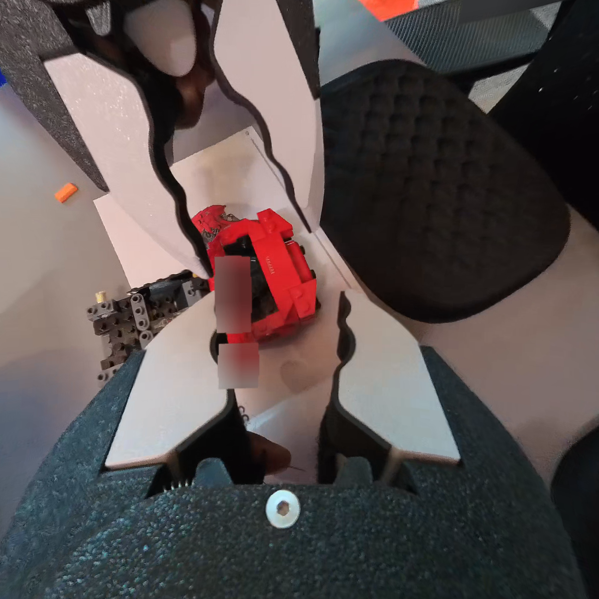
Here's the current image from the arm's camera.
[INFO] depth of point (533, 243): 16.7 centimetres
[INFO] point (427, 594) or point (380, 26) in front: point (427, 594)
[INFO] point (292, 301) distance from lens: 14.2 centimetres
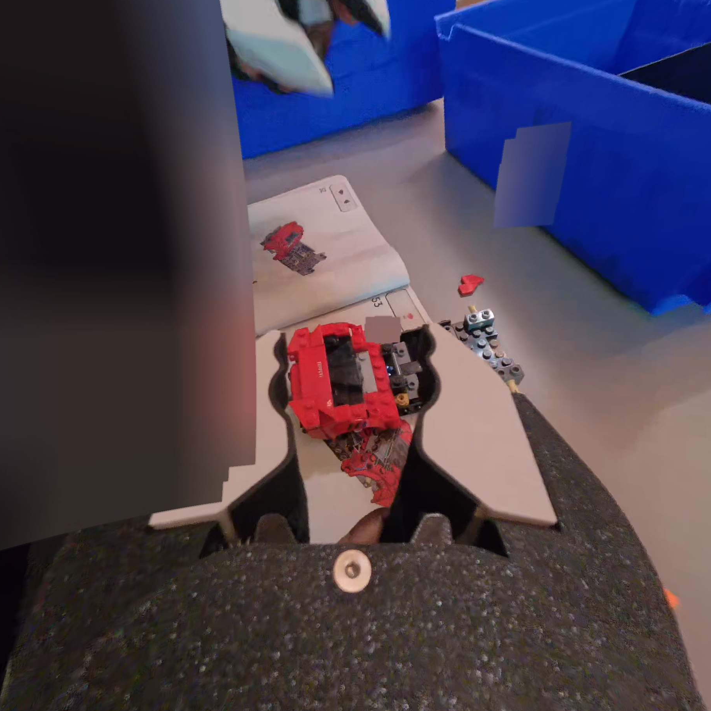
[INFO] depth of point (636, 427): 16.3 centimetres
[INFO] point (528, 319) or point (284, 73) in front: point (284, 73)
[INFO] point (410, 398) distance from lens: 18.2 centimetres
